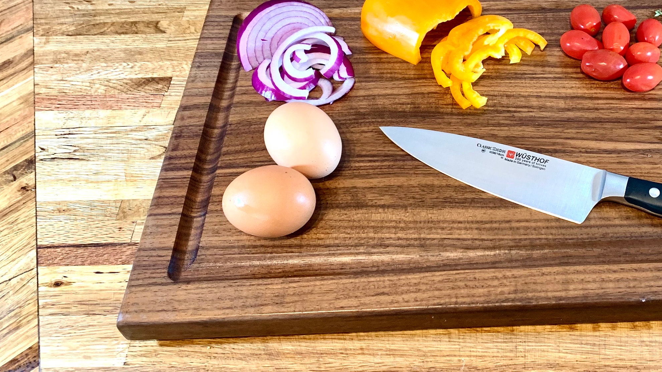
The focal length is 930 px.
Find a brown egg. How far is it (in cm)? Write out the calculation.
Location: (269, 201)
Endpoints: (222, 205), (314, 198)
Apparent span = √((314 − 222)² + (205 − 198)²) = 92 px
True span ≈ 5.6 cm
Distance = focal length × true span / apparent span = 930 × 5.6 / 92 = 56.6 cm
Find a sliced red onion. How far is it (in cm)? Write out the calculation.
Location: (293, 52)
Endpoints: (244, 20), (349, 89)
Apparent span = √((349 − 244)² + (89 − 20)²) = 126 px
True span ≈ 9.1 cm
Distance = focal length × true span / apparent span = 930 × 9.1 / 126 = 67.2 cm
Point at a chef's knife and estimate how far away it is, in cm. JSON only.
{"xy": [599, 186], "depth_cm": 58.4}
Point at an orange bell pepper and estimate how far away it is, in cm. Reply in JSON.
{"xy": [412, 8], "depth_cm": 65.5}
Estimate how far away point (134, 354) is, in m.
0.55
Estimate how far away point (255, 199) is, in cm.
55.5
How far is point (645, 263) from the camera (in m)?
0.56
